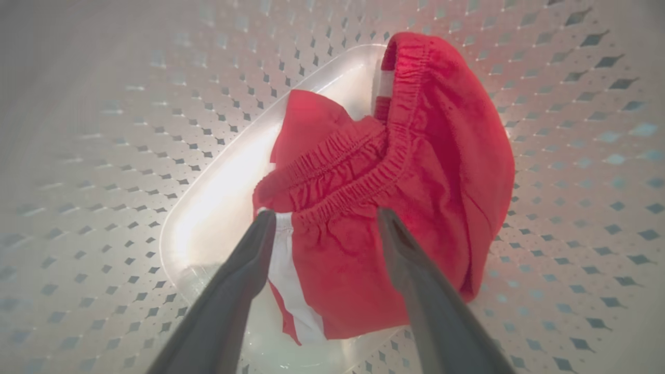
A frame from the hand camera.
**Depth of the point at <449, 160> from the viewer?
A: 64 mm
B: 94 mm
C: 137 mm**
C

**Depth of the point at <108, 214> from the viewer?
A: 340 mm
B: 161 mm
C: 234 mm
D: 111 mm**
D

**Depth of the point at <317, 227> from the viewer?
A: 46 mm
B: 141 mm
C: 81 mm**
B

